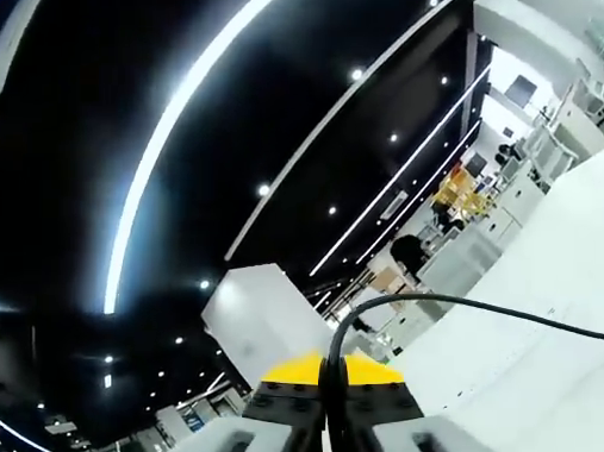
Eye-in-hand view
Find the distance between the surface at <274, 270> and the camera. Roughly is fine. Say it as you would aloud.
three hundred eighty-nine centimetres
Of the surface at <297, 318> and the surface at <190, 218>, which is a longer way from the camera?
the surface at <297, 318>
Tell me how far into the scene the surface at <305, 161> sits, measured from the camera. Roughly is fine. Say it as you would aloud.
three hundred twenty-six centimetres
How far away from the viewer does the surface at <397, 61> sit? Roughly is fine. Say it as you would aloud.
two hundred seventy-six centimetres
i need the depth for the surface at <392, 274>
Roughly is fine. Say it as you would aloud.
two hundred ninety-three centimetres
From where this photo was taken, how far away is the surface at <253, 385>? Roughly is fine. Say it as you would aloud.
two hundred ninety-one centimetres
